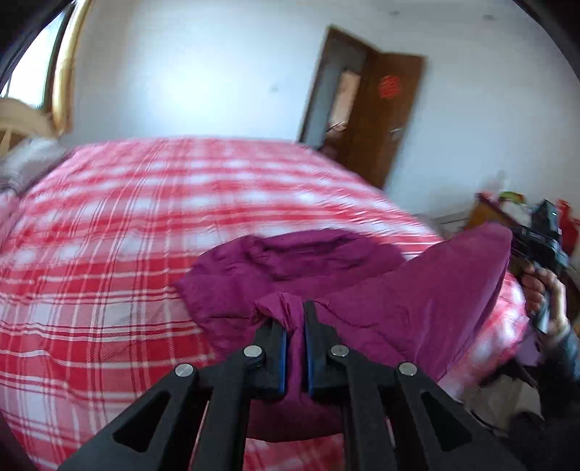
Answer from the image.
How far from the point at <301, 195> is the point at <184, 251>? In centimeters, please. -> 45.0 centimeters.
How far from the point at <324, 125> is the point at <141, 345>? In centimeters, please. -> 466.7 centimeters.
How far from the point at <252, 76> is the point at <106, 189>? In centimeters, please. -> 195.8 centimeters.
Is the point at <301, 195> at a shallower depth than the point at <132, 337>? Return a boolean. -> False
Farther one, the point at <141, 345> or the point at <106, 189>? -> The point at <106, 189>.
